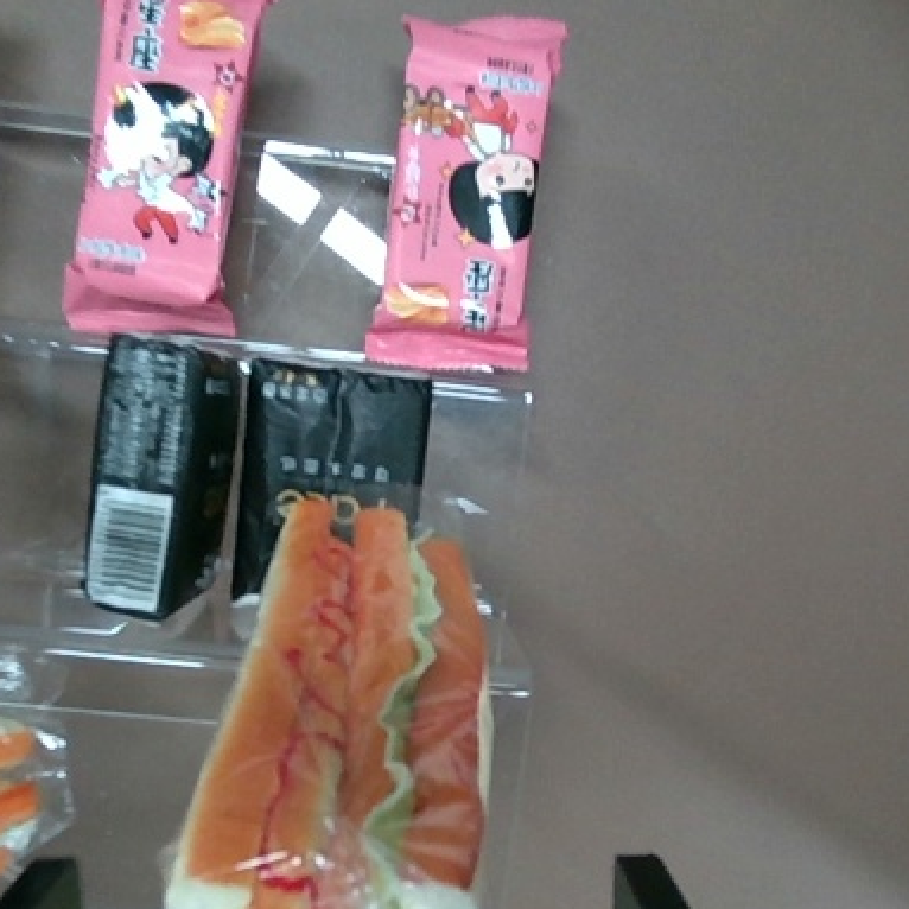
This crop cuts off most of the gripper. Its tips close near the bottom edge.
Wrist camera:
Is the fingertip distance to the sandwich shorter than 3 cm? Yes or no? yes
